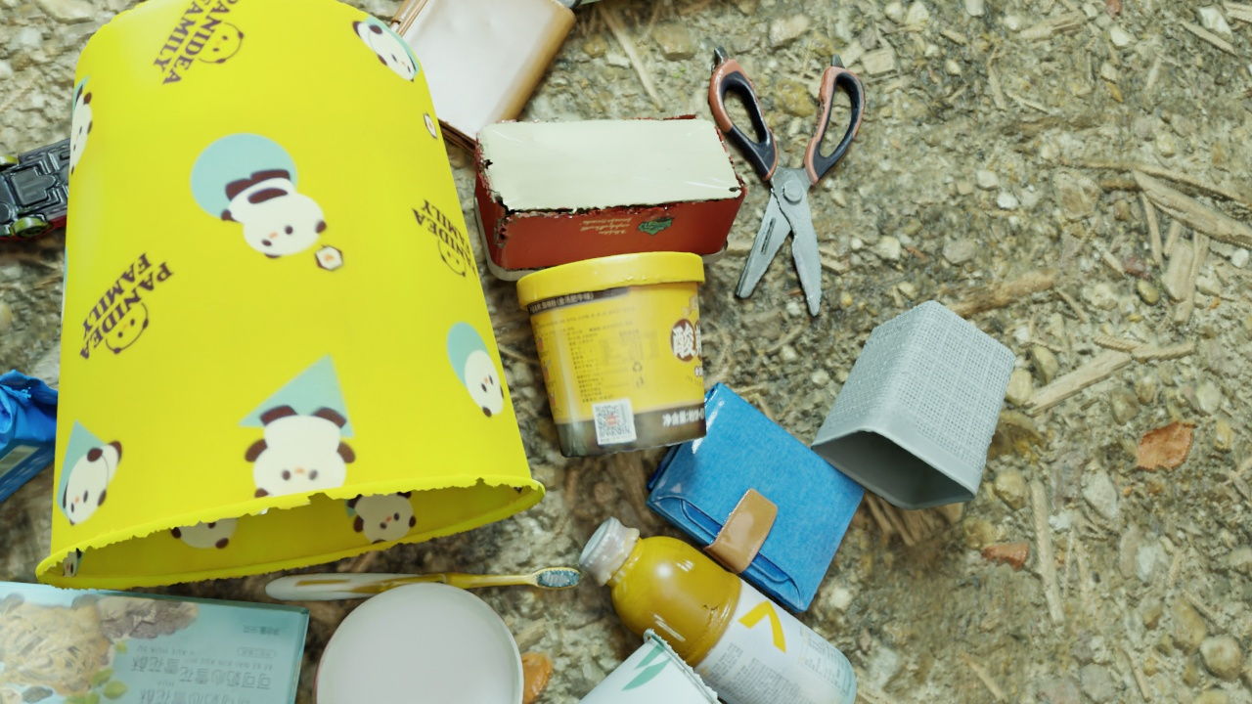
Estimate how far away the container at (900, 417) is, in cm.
62.7
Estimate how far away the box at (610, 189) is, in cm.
59.0
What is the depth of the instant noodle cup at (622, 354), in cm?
56.5
